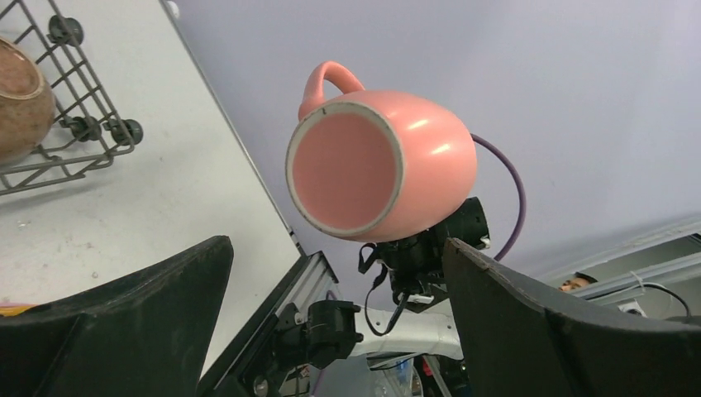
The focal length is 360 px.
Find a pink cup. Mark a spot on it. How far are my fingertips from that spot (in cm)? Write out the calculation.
Where the fingertips would meet: at (336, 243), depth ≈ 14.9 cm
Pink cup: at (380, 165), depth ≈ 14.0 cm
Ahead = object depth − fingertip depth = 14.0 − 14.9 = -0.9 cm
Right of the fingertips ≈ 1.8 cm
Down from the fingertips ≈ -3.1 cm
Distance = √(ahead² + right² + down²) = √((-0.9)² + 1.8² + (-3.1)²) = 3.7 cm
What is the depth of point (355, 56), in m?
0.720
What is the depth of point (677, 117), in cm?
67.8
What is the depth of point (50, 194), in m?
0.377
